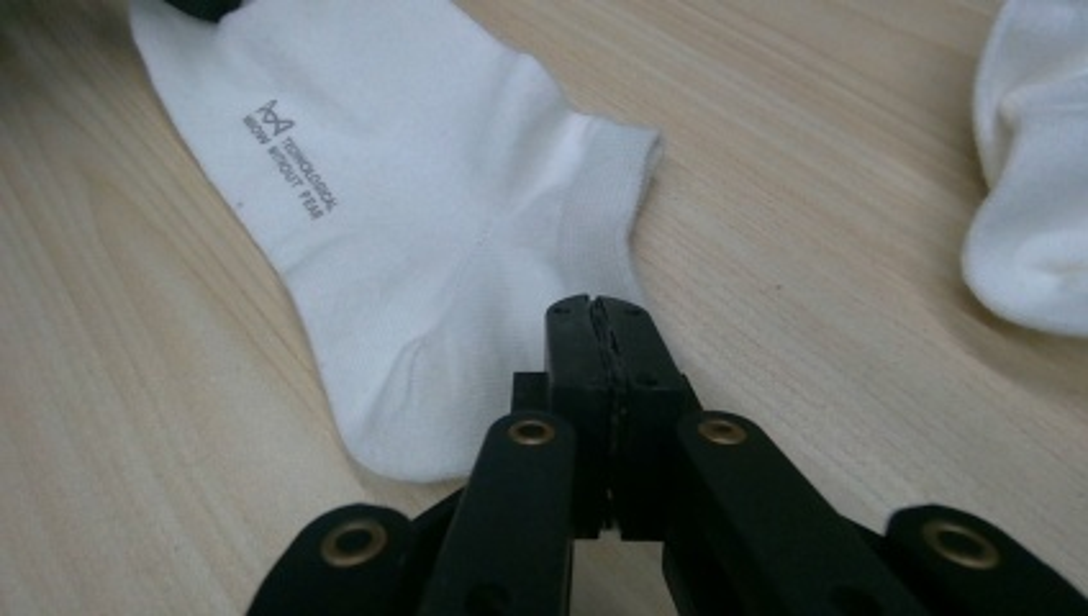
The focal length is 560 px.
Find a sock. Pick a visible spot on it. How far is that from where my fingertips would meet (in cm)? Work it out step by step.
Where the fingertips would meet: pixel (587, 340), depth ≈ 11.2 cm
Sock: pixel (432, 196), depth ≈ 12.2 cm
Forward = object depth - fingertip depth = 12.2 - 11.2 = 1.0 cm
Right of the fingertips ≈ -3.3 cm
Down from the fingertips ≈ -3.1 cm
Distance = √(forward² + right² + down²) = √(1.0² + (-3.3)² + (-3.1)²) = 4.6 cm
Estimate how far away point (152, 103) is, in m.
0.158
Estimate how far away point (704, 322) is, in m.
0.118
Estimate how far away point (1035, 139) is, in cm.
10.8
